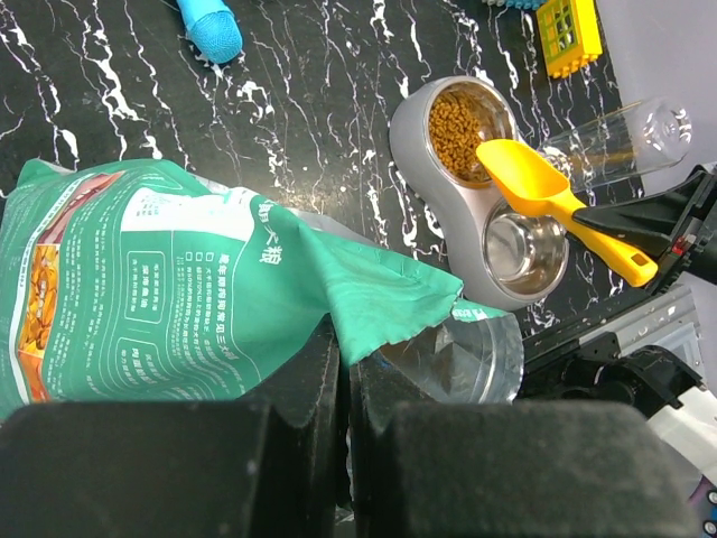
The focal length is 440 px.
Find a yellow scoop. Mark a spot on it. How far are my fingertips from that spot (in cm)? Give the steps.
Where the fingertips would meet: pixel (344, 326), depth ≈ 14.9 cm
Yellow scoop: pixel (533, 187), depth ≈ 46.8 cm
Forward = object depth - fingertip depth = 46.8 - 14.9 = 31.9 cm
Right of the fingertips ≈ 19.9 cm
Down from the fingertips ≈ -10.9 cm
Straight-line distance = √(forward² + right² + down²) = √(31.9² + 19.9² + (-10.9)²) = 39.1 cm
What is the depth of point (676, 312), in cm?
71.9
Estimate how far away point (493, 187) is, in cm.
52.3
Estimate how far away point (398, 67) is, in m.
0.54
